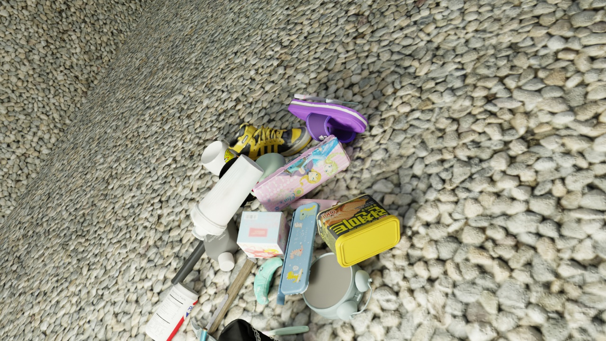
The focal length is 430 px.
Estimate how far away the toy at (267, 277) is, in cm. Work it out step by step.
Edges: (275, 257), (258, 303)
Physical size parallel to the image plane ~ 10.7 cm
Apparent size = sqrt((275 - 258)**2 + (303 - 257)**2) = 49 px
Distance from the camera = focal length * physical size / apparent size = 430 * 10.7 / 49 = 93.9 cm
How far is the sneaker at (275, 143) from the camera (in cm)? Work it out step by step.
Edges: (230, 140), (307, 145)
Physical size parallel to the image plane ~ 21.0 cm
Apparent size = sqrt((307 - 230)**2 + (145 - 140)**2) = 77 px
Distance from the camera = focal length * physical size / apparent size = 430 * 21.0 / 77 = 117.3 cm
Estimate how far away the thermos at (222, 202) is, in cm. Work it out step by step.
Edges: (254, 161), (195, 236)
Physical size parallel to the image plane ~ 23.5 cm
Apparent size = sqrt((254 - 195)**2 + (236 - 161)**2) = 95 px
Distance from the camera = focal length * physical size / apparent size = 430 * 23.5 / 95 = 106.4 cm
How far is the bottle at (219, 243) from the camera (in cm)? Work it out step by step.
Edges: (230, 219), (230, 270)
Physical size parallel to the image plane ~ 13.0 cm
Apparent size = 270 - 219 = 51 px
Distance from the camera = focal length * physical size / apparent size = 430 * 13.0 / 51 = 109.6 cm
